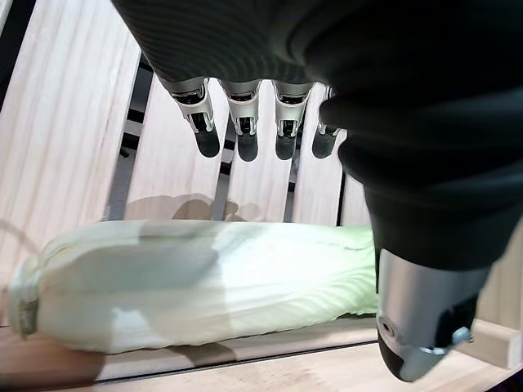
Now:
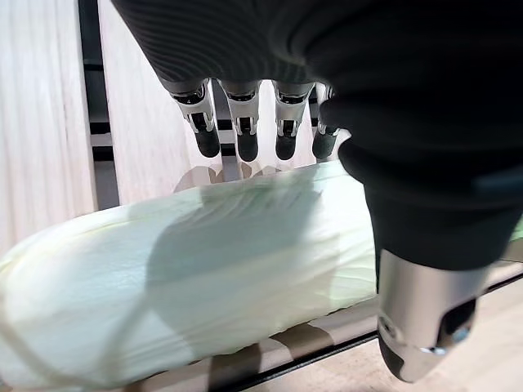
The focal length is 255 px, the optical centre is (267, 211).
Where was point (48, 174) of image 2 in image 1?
[76, 170]
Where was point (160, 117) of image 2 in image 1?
[181, 149]
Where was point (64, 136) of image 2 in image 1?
[100, 143]
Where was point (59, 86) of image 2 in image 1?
[109, 104]
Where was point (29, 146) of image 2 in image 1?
[67, 143]
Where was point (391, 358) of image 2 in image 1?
on the gripper
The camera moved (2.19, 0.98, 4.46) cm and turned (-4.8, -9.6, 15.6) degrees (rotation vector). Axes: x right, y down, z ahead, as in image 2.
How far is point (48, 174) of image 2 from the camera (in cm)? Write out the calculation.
In image 1: (76, 170)
Lens distortion: small
Without the rotation = (76, 170) rotated by (4.8, 9.6, -15.6) degrees = (128, 196)
Parallax in x = 128 - 48 = 80 px
Pixels from centre = 128 - 267 = -139 px
Depth = (focal length · move right - pixels from centre · move ahead) / parallax = (255 · 2.19 - (-139) · 4.46) / 80 = (558.45 - (-619.94)) / 80 = 1178.39 / 80 = 14.7 cm
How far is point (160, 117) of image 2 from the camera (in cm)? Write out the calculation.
In image 1: (181, 149)
Lens distortion: small
Without the rotation = (181, 149) rotated by (4.8, 9.6, -15.6) degrees = (209, 149)
Parallax in x = 209 - 160 = 49 px
Pixels from centre = 209 - 267 = -58 px
Depth = (focal length · move right - pixels from centre · move ahead) / parallax = (255 · 2.19 - (-58) · 4.46) / 49 = (558.45 - (-258.68)) / 49 = 817.13 / 49 = 16.7 cm
